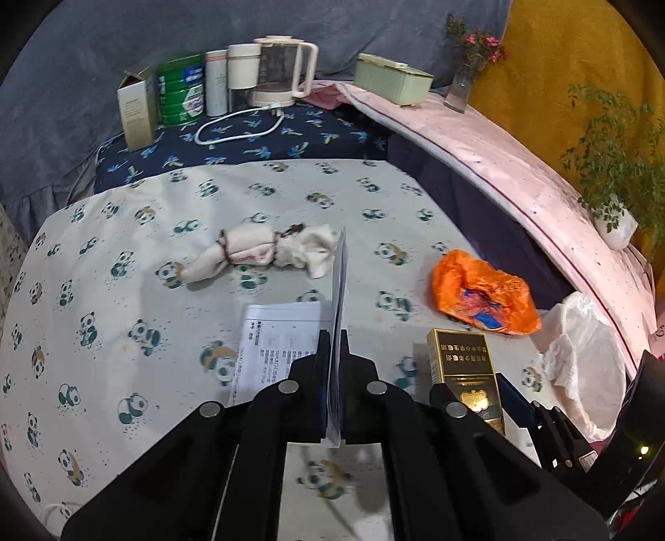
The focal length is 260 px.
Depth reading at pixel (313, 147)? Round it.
48 centimeters

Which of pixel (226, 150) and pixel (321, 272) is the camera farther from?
pixel (226, 150)

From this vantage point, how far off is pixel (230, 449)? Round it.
6 centimeters

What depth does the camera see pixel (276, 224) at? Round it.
28 centimeters

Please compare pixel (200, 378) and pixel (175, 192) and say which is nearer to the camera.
pixel (200, 378)

